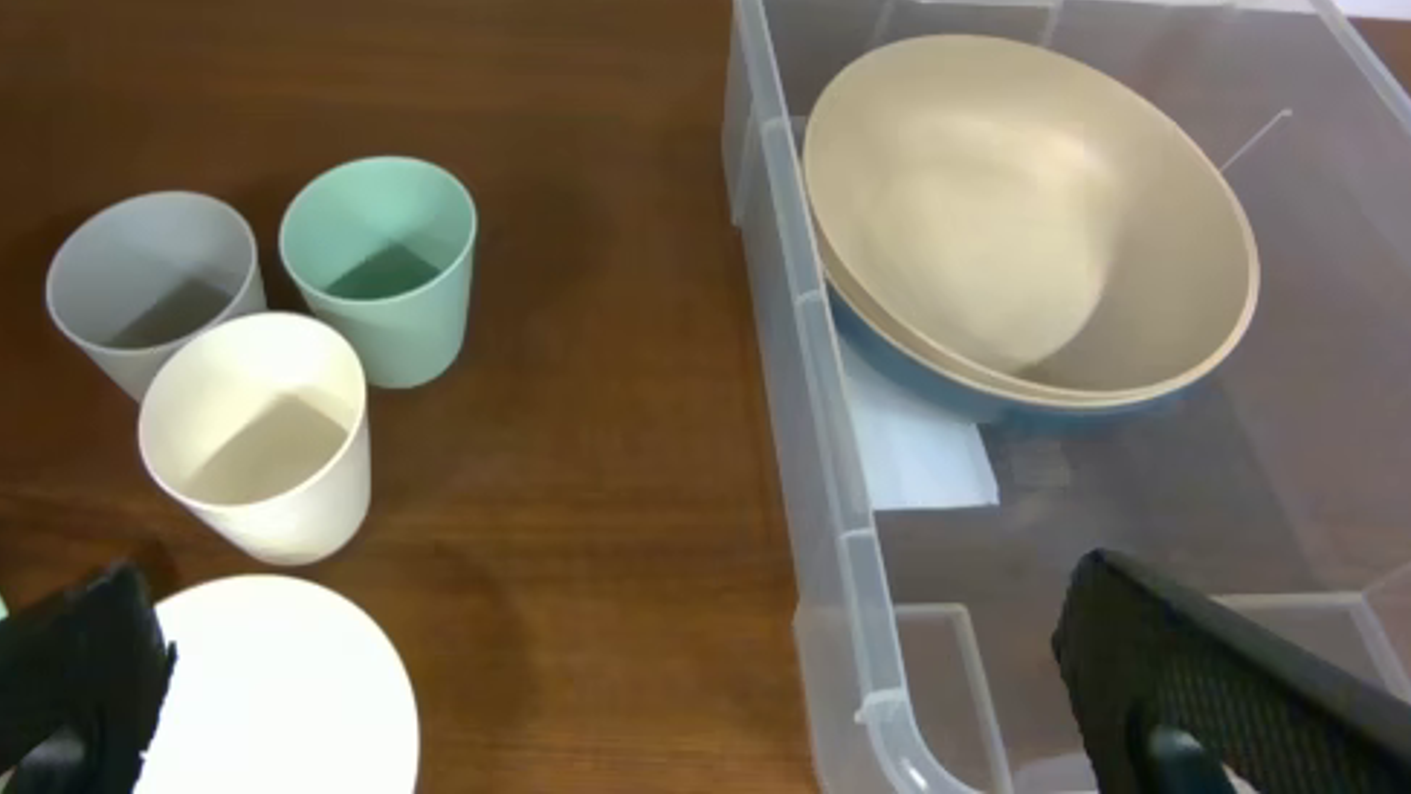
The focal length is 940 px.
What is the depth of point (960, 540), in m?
0.398
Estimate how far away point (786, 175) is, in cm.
33.9
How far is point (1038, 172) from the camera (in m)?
0.485
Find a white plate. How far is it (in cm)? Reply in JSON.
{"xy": [288, 708], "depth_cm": 33.4}
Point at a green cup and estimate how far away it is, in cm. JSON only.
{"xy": [378, 233], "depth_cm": 42.0}
